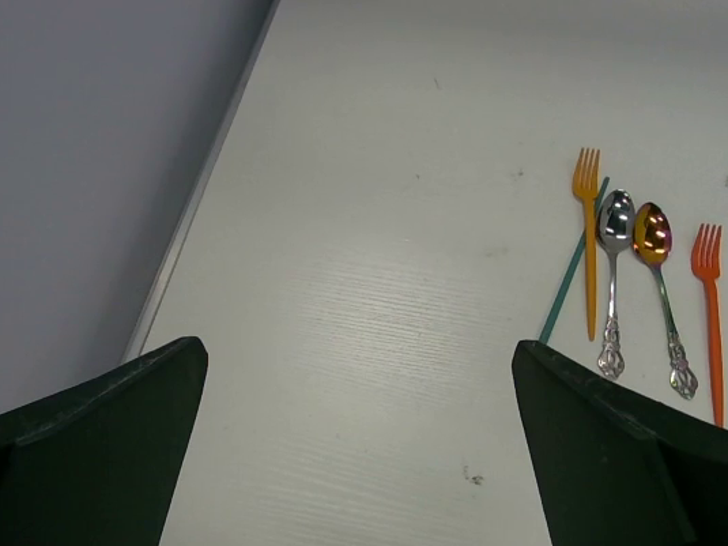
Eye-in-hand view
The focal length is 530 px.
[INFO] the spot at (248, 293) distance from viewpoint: 45.8 cm
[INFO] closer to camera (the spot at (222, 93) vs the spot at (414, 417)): The spot at (414, 417)
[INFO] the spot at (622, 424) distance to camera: 8.3 cm
